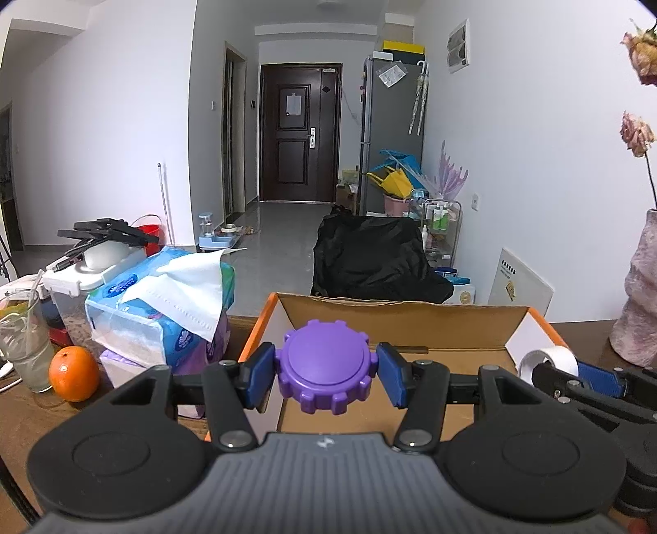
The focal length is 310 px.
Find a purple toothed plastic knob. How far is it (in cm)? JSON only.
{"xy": [327, 364], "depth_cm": 13.4}
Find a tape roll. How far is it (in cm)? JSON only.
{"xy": [559, 356], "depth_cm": 15.5}
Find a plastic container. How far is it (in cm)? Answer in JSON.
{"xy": [69, 286], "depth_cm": 23.5}
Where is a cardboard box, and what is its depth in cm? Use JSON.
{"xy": [464, 338], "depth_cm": 35.3}
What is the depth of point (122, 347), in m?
0.221
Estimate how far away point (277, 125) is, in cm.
401.1
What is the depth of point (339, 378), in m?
0.128
